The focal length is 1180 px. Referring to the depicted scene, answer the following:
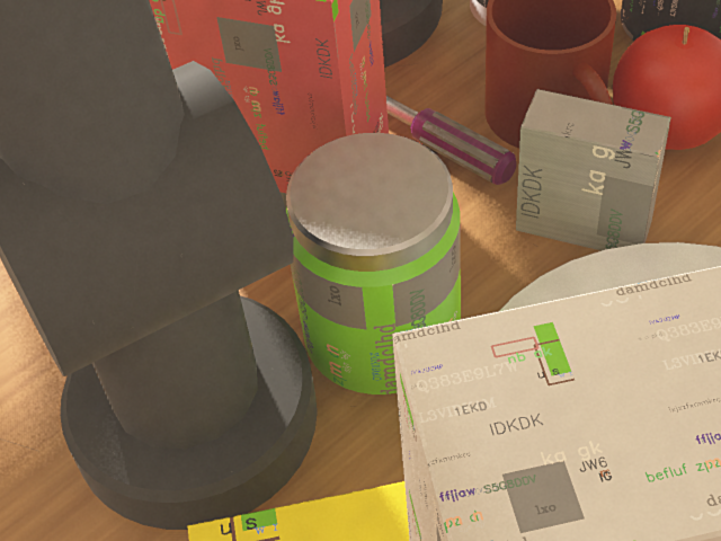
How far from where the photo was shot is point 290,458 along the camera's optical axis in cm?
56.1

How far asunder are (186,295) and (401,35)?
0.34 m

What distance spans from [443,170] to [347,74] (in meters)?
0.08

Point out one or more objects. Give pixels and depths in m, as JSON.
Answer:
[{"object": "jar", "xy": [372, 253], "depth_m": 0.516}, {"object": "mug", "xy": [544, 68], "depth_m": 0.651}, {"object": "screwdriver", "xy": [456, 142], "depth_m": 0.685}]

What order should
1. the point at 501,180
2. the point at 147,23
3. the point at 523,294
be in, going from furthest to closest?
the point at 501,180 > the point at 523,294 > the point at 147,23

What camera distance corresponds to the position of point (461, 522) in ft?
0.72

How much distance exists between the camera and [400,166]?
1.790 ft

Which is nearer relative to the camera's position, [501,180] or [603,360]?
[603,360]

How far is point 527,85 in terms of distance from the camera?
2.180 ft

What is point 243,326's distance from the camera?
53.7cm

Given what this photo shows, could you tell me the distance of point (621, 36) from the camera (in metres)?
0.76

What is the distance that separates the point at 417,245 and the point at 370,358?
0.08 m

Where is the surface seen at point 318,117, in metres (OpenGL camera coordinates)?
(-0.021, 0.078, -0.602)

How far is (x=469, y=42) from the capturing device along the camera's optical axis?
76.9 centimetres

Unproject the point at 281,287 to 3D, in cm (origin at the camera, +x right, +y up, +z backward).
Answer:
(-4.4, -1.0, -65.1)

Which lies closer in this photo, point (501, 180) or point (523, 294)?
point (523, 294)

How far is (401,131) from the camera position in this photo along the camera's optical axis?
28.42 inches

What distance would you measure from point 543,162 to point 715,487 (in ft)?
1.33
